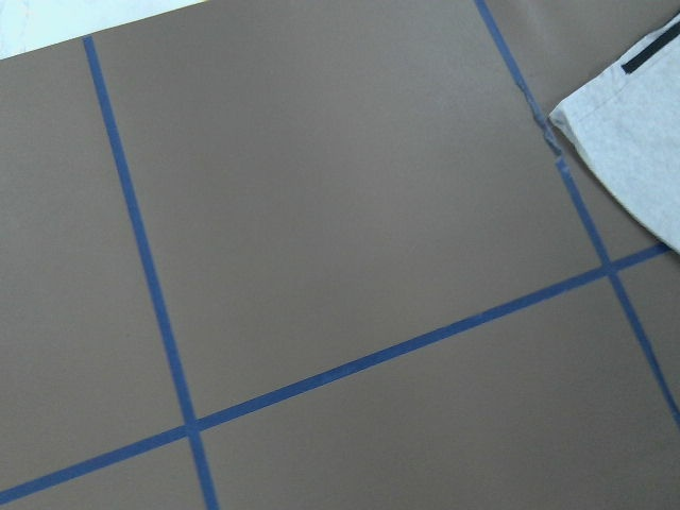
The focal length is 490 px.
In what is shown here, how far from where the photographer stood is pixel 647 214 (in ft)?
1.566

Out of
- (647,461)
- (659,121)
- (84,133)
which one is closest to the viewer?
(647,461)

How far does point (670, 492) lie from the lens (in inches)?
16.51

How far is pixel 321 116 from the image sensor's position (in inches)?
19.27

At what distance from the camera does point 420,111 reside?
496 mm

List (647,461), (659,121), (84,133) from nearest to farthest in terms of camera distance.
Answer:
(647,461)
(84,133)
(659,121)

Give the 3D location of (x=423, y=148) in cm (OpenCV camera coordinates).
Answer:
(8.1, -10.8, 48.6)

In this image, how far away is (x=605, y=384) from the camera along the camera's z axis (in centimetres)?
43.9

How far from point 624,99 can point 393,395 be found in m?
0.381

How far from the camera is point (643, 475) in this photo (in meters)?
0.422

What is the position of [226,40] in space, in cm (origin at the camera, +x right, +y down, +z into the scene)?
(-11.6, -22.2, 50.5)

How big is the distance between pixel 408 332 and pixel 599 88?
0.321 metres

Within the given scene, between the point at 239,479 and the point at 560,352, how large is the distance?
300 millimetres

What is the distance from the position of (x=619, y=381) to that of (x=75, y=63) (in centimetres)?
60.0

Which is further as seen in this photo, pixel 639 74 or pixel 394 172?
pixel 639 74

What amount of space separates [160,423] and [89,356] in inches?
3.36

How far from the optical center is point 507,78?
509mm

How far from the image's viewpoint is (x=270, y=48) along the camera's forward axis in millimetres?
505

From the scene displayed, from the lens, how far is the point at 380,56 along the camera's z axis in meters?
0.509

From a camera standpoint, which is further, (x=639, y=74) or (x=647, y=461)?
(x=639, y=74)

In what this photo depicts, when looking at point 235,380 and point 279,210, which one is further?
point 279,210

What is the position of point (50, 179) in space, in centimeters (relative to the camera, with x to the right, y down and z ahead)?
(-27.1, -7.4, 46.1)

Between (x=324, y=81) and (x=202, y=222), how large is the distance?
0.188 metres
